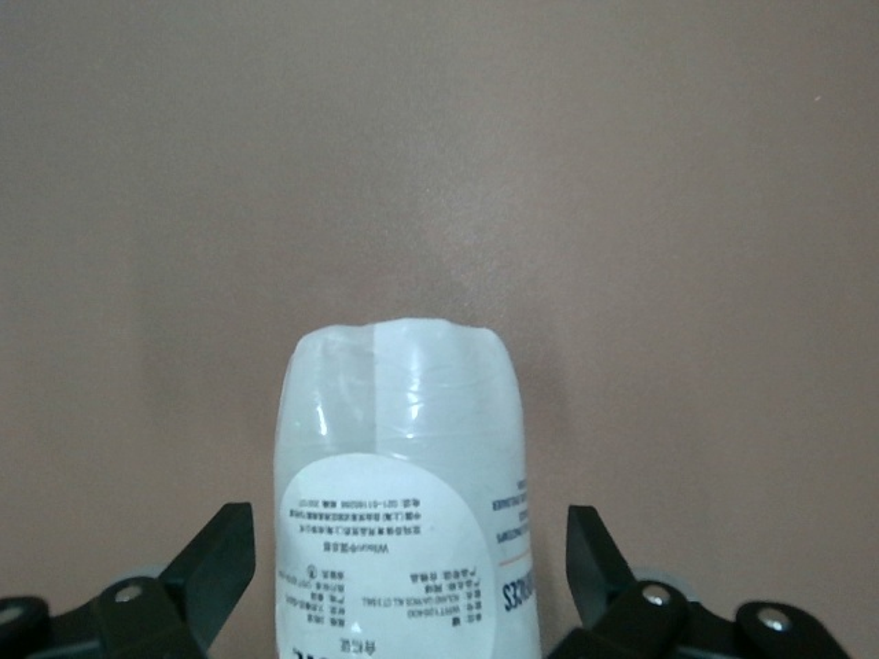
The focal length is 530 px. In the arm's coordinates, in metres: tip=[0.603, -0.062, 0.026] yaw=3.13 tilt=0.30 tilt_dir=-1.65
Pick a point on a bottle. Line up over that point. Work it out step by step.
Bottle: pixel (401, 493)
Going straight down, the gripper lands at: (410, 536)
Offset right in the image: about 0.000 m
Offset up in the image: about 0.016 m
Image right, in the arm's axes = (cos(yaw), sin(yaw)) = (cos(3.13), sin(3.13)) = (-1.000, 0.012)
Image up, in the arm's axes = (-sin(yaw), cos(yaw)) = (-0.012, -1.000)
Move = offset right * image right + offset up * image up = 0.000 * (-1.000, 0.012) + 0.016 * (-0.012, -1.000) = (0.000, -0.016) m
New position = tip + move = (0.603, -0.062) + (0.000, -0.016) = (0.603, -0.078) m
Distance to move = sqrt(0.000^2 + (-0.016)^2) = 0.016 m
Lined up before the move (within 0.02 m)? 0.016 < 0.02, so yes
